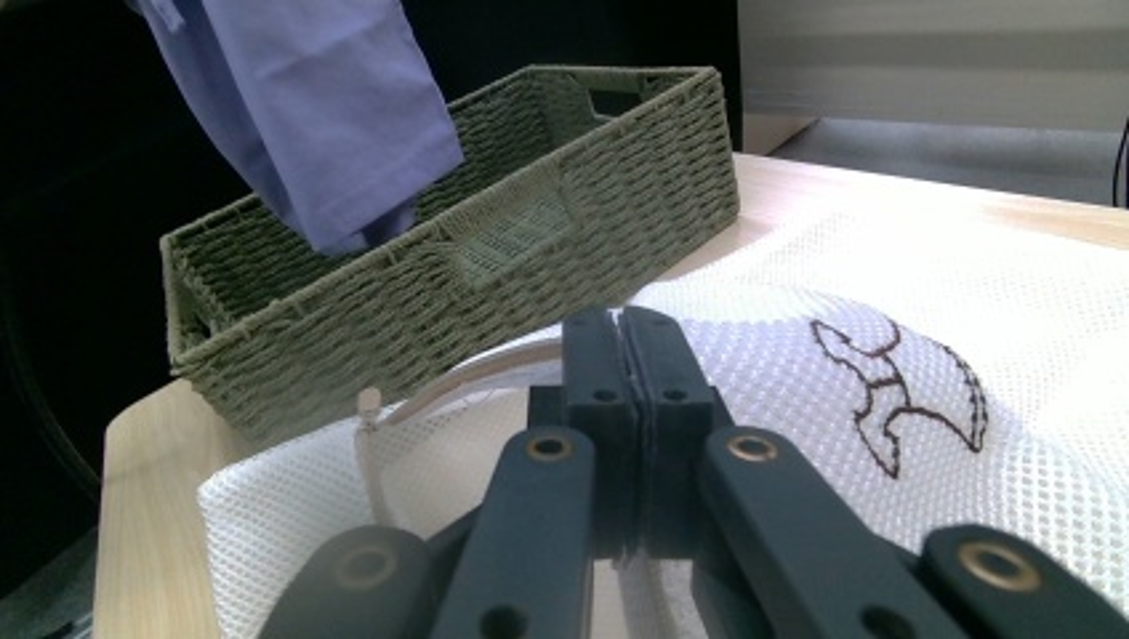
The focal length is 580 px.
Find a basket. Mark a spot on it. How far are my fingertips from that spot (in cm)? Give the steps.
Where the fingertips would meet: at (609, 352), depth ≈ 11.2 cm
Basket: at (587, 193), depth ≈ 37.4 cm
Ahead = object depth - fingertip depth = 37.4 - 11.2 = 26.2 cm
Right of the fingertips ≈ 0.6 cm
Down from the fingertips ≈ -8.8 cm
Total distance = √(ahead² + right² + down²) = √(26.2² + 0.6² + (-8.8)²) = 27.6 cm
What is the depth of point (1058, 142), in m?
1.245
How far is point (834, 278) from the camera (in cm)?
35.7
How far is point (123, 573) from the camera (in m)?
0.343
